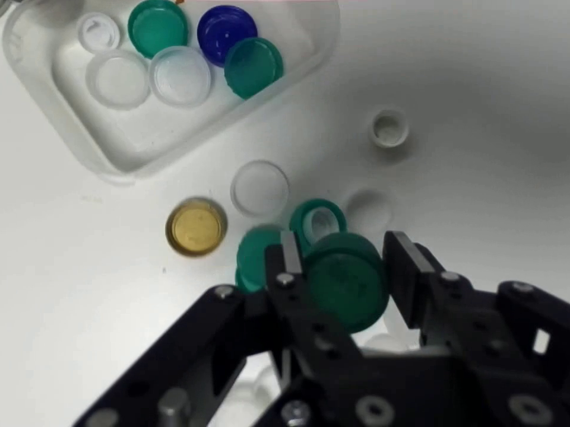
Guess how far the small white cap @ (389,128) is from the lens.
[A] 177mm [B] 304mm

B

Can you estimate how far pixel (88,214) is from the green cap @ (347,284)?
[A] 200mm [B] 117mm [C] 40mm [D] 69mm

A

i need the depth for the gold cap @ (196,228)
[A] 164mm [B] 96mm [C] 56mm [D] 281mm

D

how far away is pixel (248,369) from the gold cap @ (196,228)
[A] 31mm [B] 58mm [C] 108mm

C

From the camera, how far is pixel (248,369)?
[A] 1268mm [B] 289mm [C] 606mm [D] 138mm

B

